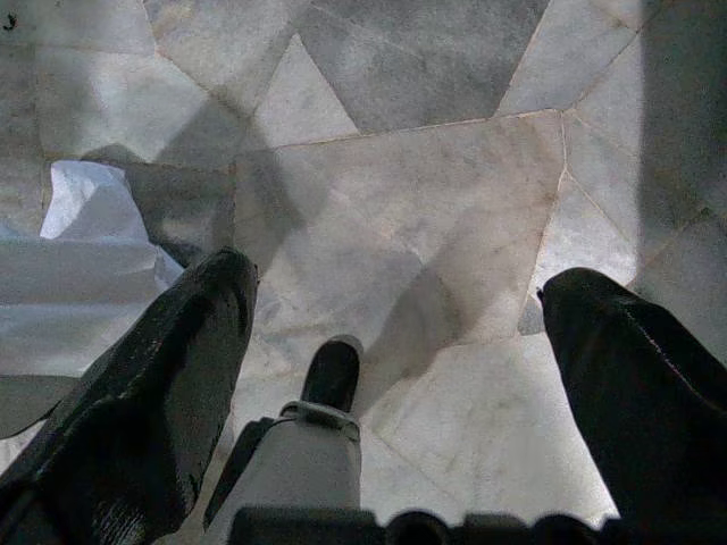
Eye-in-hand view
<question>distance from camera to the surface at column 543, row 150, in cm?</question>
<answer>Roughly 63.1cm.</answer>
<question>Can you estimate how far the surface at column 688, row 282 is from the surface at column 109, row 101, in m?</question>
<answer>Roughly 0.832m.</answer>
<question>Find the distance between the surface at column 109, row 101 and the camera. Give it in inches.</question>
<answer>Roughly 25.1in.</answer>
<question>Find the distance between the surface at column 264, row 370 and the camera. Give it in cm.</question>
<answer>Roughly 65.0cm.</answer>
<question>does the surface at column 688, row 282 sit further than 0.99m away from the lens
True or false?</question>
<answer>False.</answer>
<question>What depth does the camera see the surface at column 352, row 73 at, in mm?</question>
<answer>Roughly 637mm.</answer>
